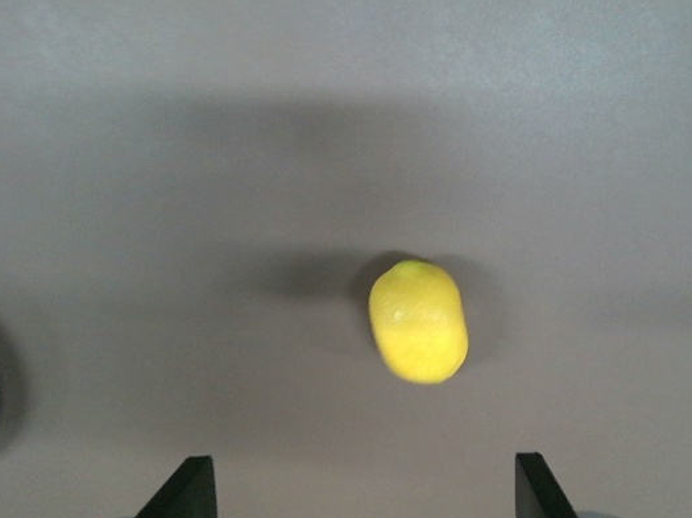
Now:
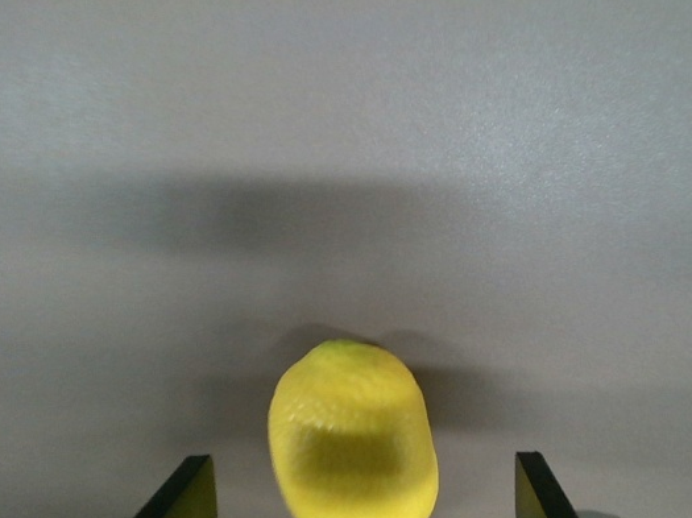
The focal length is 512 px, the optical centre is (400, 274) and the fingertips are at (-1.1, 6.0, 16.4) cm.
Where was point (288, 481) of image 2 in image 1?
[384, 339]
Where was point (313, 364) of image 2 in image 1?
[396, 274]
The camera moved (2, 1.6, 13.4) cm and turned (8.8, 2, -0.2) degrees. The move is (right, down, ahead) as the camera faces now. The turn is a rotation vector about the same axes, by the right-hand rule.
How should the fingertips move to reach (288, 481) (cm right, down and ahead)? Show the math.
In image 1: (384, 339)
Lens distortion: small
Corrected for the turn = (384, 339) rotated by (-8.8, -2, 0.2) degrees = (365, 421)
Shift in x = 365 - 288 = 77 px
Pixels from centre = 365 - 400 = -35 px
Depth = (focal length · move right - pixels from centre · move ahead) / shift = (512 · 2 - (-35) · 13.4) / 77 = (1024 - (-469)) / 77 = 1493 / 77 = 19.4 cm
Right of the camera = (x - centre x) · depth / focal length = (288 - 400) · 19.4 / 512 = -4.2 cm
Down from the camera = (y - centre y) · depth / focal length = (481 - 274) · 19.4 / 512 = 7.8 cm
From the fingertips = (right, down, depth) - fingertips = (-4.2, 7.8, 19.4) - (-1.1, 6.0, 16.4) = (-3.1, 1.8, 3.0) cm
Between the fingers? no
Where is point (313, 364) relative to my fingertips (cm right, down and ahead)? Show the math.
In image 1: (396, 274)
Lens distortion: small
Corrected for the turn = (396, 274) rotated by (-8.8, -2, 0.2) degrees = (378, 353)
Shift in x = 378 - 313 = 65 px
Pixels from centre = 378 - 400 = -22 px
Depth = (focal length · move right - pixels from centre · move ahead) / shift = (512 · 2 - (-22) · 13.4) / 65 = (1024 - (-294.8)) / 65 = 1318.8 / 65 = 20.3 cm
Right of the camera = (x - centre x) · depth / focal length = (313 - 400) · 20.3 / 512 = -3.4 cm
Down from the camera = (y - centre y) · depth / focal length = (364 - 274) · 20.3 / 512 = 3.6 cm
From the fingertips = (right, down, depth) - fingertips = (-3.4, 3.6, 20.3) - (-1.1, 6.0, 16.4) = (-2.3, -2.4, 3.9) cm
Between the fingers? no
